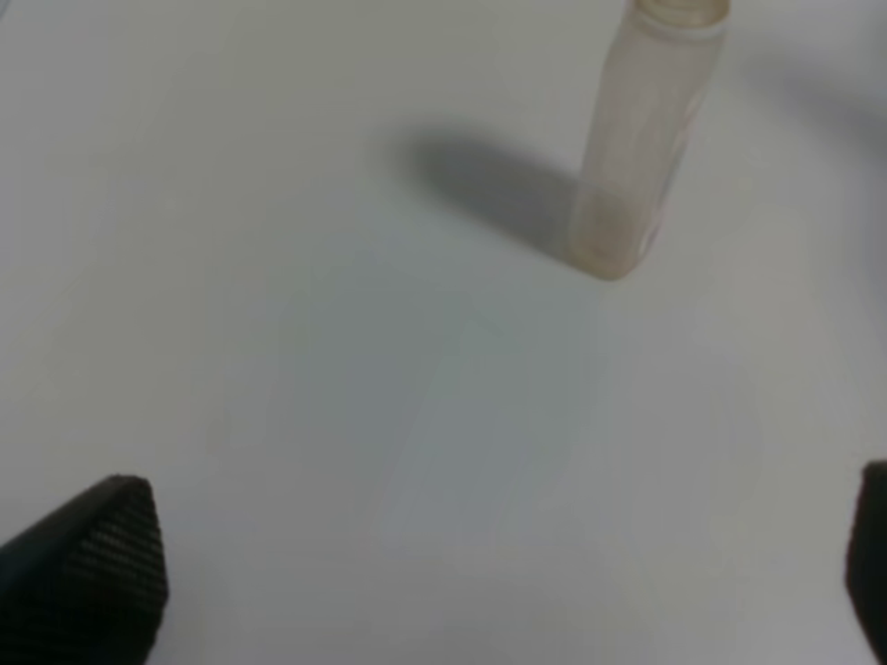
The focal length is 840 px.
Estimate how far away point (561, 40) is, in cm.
60.4
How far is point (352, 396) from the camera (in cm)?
41.2
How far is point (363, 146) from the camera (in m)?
0.519
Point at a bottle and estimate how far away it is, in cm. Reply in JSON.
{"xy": [670, 40], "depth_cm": 34.3}
